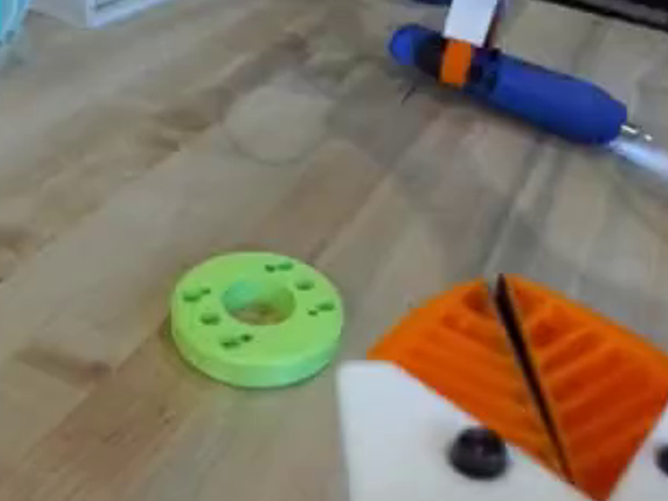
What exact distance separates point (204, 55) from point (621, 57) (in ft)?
1.393

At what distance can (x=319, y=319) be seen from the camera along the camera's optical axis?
39.9 centimetres

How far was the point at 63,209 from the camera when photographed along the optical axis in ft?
1.577

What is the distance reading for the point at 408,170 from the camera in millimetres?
574

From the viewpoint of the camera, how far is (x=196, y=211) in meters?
0.497

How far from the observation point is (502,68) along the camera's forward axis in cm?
65.1

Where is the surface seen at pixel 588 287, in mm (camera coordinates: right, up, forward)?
(155, -23, 487)

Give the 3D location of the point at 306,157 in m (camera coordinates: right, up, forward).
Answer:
(-0.020, 0.068, 0.572)

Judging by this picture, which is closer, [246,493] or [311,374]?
[246,493]

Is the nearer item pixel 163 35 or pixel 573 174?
pixel 573 174

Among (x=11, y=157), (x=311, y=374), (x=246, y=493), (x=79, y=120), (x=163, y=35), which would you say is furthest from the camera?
(x=163, y=35)

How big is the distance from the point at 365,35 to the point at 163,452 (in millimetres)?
535

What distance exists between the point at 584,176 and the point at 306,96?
0.228 meters

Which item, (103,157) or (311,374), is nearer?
(311,374)

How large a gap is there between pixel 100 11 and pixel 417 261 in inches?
16.24

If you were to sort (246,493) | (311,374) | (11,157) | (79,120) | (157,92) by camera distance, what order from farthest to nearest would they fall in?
1. (157,92)
2. (79,120)
3. (11,157)
4. (311,374)
5. (246,493)

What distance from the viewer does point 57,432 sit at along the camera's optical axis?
34.5 centimetres

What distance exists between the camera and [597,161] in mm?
625

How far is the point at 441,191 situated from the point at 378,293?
0.430ft

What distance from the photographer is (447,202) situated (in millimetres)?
545

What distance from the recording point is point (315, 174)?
55.4cm

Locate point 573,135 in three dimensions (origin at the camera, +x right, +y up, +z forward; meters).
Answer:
(0.193, 0.093, 0.643)

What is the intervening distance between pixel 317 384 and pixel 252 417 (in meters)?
0.039
